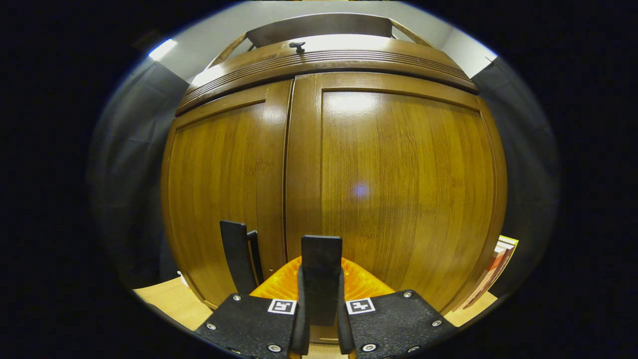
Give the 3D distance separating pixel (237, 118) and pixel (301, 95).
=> 9.6 cm
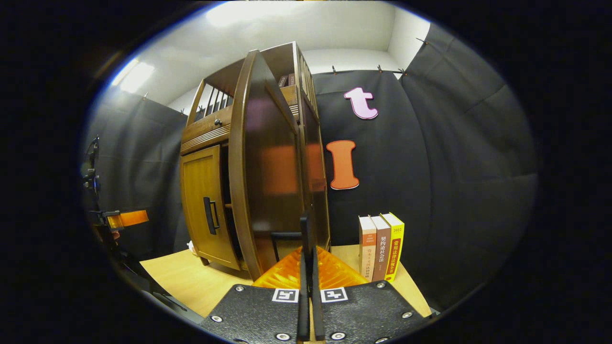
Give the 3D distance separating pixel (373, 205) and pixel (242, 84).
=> 93.5 cm
